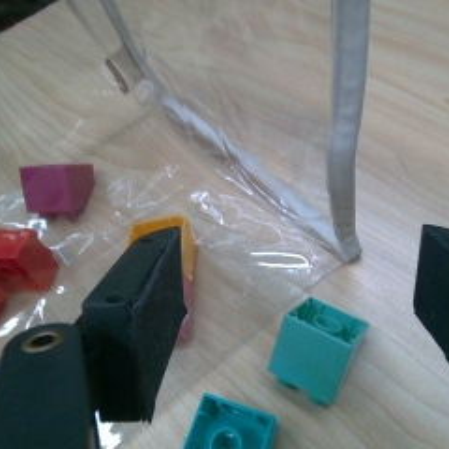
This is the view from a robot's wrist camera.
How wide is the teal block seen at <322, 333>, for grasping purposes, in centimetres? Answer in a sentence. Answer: Edge to edge, the teal block seen at <322, 333> spans 3.1 centimetres.
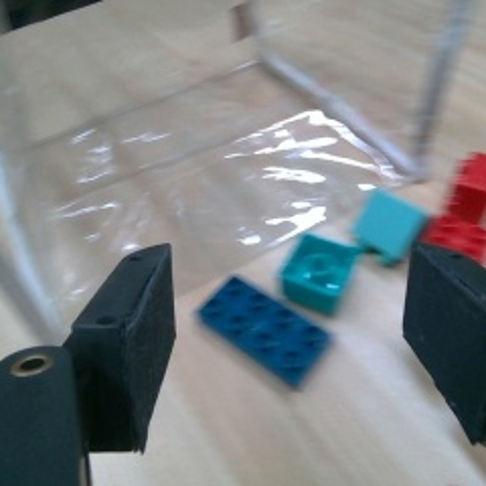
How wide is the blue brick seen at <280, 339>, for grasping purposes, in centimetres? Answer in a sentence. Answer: Edge to edge, the blue brick seen at <280, 339> spans 2.9 centimetres.
